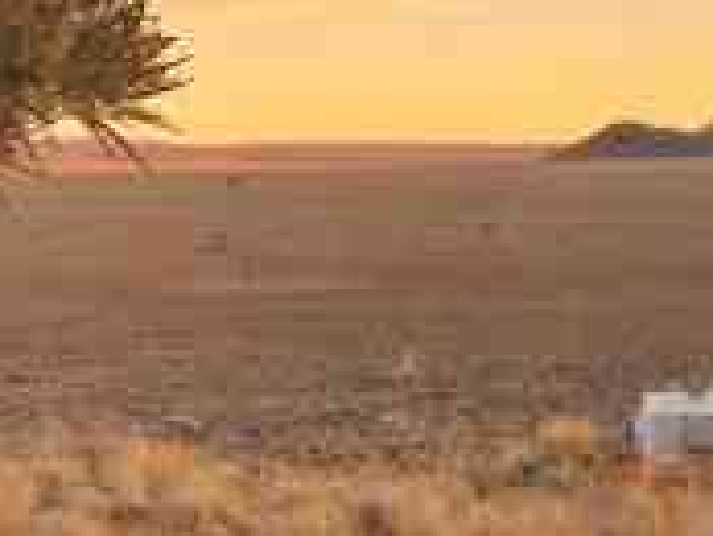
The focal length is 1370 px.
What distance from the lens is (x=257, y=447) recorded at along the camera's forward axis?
13.7 m

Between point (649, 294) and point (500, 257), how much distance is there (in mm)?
8978

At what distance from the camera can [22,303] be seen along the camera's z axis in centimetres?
2784

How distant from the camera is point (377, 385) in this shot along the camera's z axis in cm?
1720

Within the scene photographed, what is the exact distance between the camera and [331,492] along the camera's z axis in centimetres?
983

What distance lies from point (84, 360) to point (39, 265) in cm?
1543

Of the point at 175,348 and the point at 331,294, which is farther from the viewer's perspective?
the point at 331,294

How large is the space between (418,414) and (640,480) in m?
4.57

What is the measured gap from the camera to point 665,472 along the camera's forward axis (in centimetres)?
1084

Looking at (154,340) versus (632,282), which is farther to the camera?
(632,282)

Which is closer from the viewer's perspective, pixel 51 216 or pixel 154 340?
pixel 154 340

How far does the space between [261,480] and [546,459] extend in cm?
258

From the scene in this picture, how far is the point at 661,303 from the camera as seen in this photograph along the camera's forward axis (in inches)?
990

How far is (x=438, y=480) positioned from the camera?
10970mm

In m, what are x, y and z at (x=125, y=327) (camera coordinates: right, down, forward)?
(-3.62, 0.97, 23.91)

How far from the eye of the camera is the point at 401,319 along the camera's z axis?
24140mm

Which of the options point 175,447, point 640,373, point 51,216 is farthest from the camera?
point 51,216

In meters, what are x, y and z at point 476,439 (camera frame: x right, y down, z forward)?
(1.17, 1.64, 13.27)

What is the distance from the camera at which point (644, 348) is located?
19.6 metres

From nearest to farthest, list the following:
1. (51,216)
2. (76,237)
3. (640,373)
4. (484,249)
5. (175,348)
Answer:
(640,373) → (175,348) → (484,249) → (76,237) → (51,216)

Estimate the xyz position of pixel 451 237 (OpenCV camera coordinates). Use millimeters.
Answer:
(3001, -946, 42633)

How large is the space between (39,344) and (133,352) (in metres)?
1.87

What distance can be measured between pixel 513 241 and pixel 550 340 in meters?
19.7
